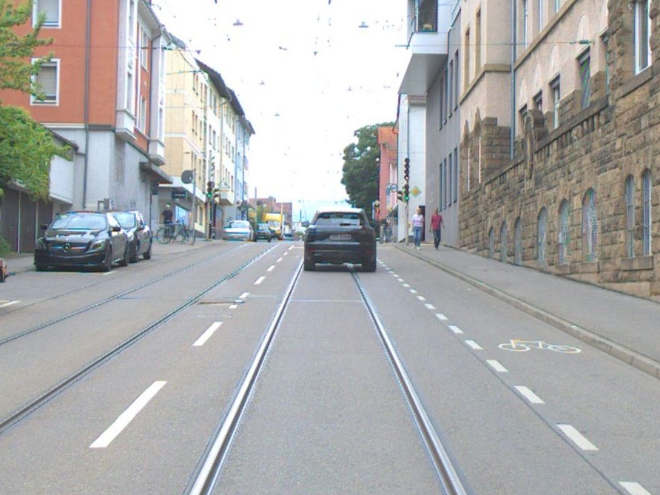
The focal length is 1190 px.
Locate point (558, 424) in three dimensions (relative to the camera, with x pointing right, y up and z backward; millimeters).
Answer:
(1756, -1292, -9184)

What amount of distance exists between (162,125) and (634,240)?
4501cm

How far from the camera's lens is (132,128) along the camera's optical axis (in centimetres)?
5425

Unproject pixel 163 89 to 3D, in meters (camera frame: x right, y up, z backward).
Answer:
(-8.90, 8.00, -63.64)

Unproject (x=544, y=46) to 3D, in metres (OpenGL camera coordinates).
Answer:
(6.73, 6.01, -37.15)

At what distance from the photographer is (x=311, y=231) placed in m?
31.7

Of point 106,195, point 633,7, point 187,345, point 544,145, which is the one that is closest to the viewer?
point 187,345

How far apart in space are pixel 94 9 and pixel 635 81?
33996 mm

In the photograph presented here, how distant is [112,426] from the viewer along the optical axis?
888 cm

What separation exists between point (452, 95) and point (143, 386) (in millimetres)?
45488

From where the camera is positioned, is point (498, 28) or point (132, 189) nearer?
point (498, 28)

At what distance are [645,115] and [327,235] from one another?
11.8 metres

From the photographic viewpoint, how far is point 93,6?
51.3 meters

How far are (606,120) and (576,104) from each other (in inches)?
317

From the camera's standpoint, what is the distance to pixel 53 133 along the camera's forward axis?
46110 mm

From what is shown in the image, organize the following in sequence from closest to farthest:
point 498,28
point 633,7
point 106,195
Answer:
1. point 633,7
2. point 498,28
3. point 106,195

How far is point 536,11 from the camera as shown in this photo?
39160 mm

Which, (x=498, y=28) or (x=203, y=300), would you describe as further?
(x=498, y=28)

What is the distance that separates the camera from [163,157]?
208 ft

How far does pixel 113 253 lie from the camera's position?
29.9 meters

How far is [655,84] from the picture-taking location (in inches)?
814

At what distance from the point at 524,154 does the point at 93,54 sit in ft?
77.7

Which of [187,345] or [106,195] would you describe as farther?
[106,195]
